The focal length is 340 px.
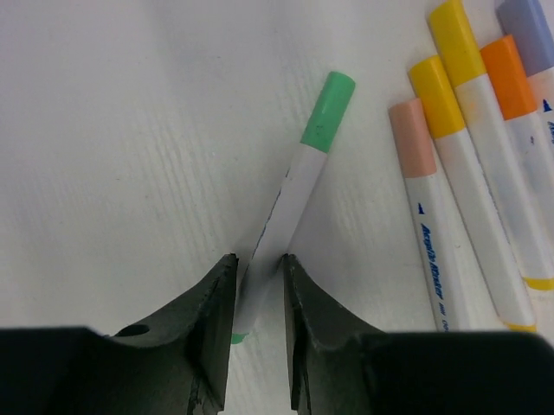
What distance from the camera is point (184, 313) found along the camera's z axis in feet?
0.284

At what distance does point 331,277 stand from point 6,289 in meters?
0.159

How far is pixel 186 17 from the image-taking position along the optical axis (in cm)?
14.2

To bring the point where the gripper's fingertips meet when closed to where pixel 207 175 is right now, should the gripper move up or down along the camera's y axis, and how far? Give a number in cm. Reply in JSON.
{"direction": "up", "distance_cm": 4.0}

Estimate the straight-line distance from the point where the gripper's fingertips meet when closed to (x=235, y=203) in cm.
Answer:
3.0

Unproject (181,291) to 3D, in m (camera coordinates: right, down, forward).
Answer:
(-0.048, 0.038, 0.158)

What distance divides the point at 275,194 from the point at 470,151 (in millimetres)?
81

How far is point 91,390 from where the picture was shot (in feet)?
0.120

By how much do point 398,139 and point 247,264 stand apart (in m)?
0.085

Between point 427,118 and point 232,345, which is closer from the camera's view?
point 427,118

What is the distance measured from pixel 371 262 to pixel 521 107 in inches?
3.34

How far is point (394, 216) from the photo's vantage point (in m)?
0.146

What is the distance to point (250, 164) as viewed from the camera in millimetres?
148

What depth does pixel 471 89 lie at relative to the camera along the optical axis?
0.131 m

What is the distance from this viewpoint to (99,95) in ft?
0.490

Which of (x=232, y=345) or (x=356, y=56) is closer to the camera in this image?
(x=356, y=56)

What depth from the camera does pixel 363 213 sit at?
14.7 cm

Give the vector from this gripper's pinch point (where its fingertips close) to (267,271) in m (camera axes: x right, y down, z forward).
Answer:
(0.001, 0.003, 0.003)

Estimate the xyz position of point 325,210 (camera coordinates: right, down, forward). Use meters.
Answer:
(0.019, 0.000, 0.148)

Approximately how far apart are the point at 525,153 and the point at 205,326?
0.136 meters

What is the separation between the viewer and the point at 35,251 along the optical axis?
161 mm

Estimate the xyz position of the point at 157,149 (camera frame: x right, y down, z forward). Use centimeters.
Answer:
(-5.6, -2.7, 15.0)

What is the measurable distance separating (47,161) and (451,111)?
17.8cm

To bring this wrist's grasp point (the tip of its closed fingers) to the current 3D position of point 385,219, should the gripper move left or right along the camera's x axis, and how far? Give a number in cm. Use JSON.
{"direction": "right", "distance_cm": 5.3}

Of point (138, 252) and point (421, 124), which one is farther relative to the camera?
point (138, 252)
